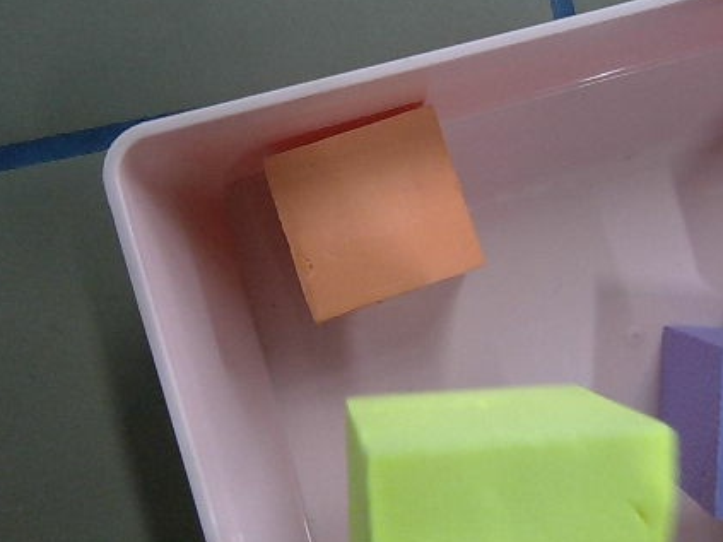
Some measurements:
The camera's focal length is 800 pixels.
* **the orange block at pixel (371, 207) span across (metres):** 0.061
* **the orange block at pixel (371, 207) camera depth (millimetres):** 275
